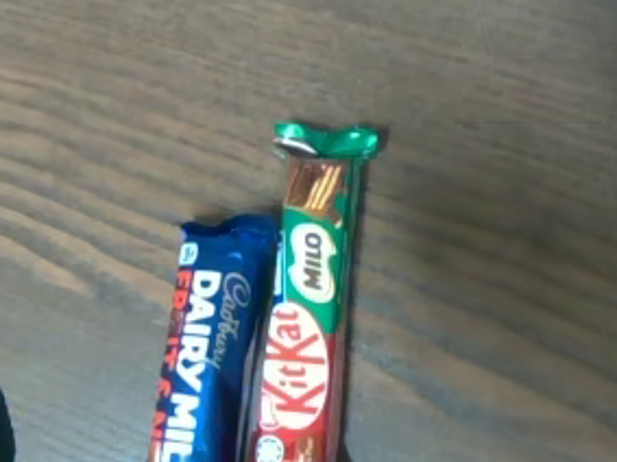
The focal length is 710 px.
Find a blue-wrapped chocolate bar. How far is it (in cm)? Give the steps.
Location: (227, 251)
Edges: (160, 381), (248, 396)
Apparent span = sqrt((248 - 160)^2 + (396 - 381)^2) = 89 px
True span ≈ 3.0 cm
Depth = focal length * true span / apparent span = 710 * 3.0 / 89 = 23.9 cm
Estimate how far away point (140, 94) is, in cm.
29.8
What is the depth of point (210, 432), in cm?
23.1
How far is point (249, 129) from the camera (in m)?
0.288
